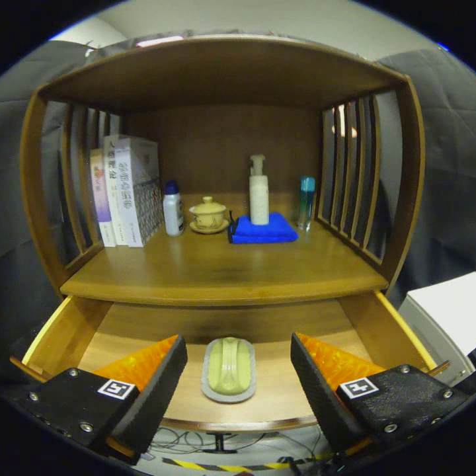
<question>Looking at this photo, what's the depth of the back stand books at (x=128, y=192) in cm? Answer in JSON.</question>
<answer>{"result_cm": 36.1}</answer>
<question>Looking at this photo, what's the depth of the blue cap at (x=172, y=187) in cm? Answer in JSON.</question>
<answer>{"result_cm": 42.4}</answer>
<question>Looking at this photo, what's the depth of the wooden drawer at (x=70, y=327) in cm? Answer in JSON.</question>
<answer>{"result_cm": 24.6}</answer>
<question>Looking at this photo, what's the depth of the countertop at (x=219, y=274) in cm? Answer in JSON.</question>
<answer>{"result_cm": 32.5}</answer>
<question>Looking at this photo, what's the depth of the teal bottle at (x=306, y=201) in cm? Answer in JSON.</question>
<answer>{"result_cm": 47.6}</answer>
<question>Looking at this photo, what's the depth of the lidded yellow cup at (x=209, y=213) in cm? Answer in JSON.</question>
<answer>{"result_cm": 44.3}</answer>
<question>I'd like the distance from the camera to the pump bottle at (x=258, y=192). Measure in cm. Answer in JSON.</question>
<answer>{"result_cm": 47.1}</answer>
